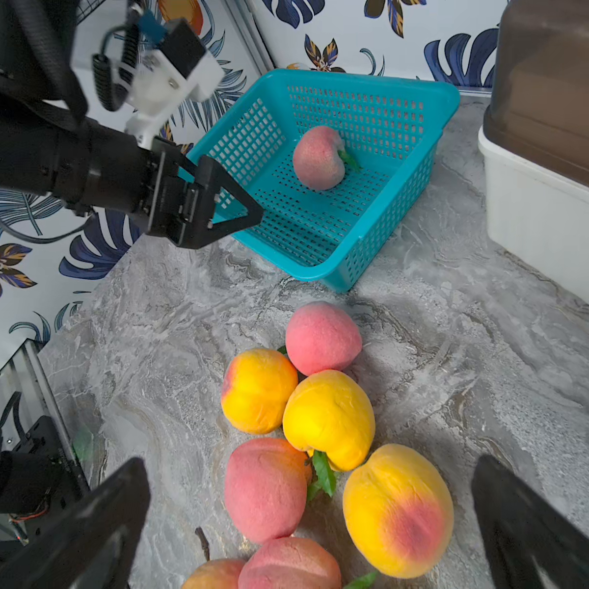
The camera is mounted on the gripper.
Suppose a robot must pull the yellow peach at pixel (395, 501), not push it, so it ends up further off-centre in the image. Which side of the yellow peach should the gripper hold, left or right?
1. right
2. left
1.
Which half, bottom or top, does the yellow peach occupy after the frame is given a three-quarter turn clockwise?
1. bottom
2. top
2.
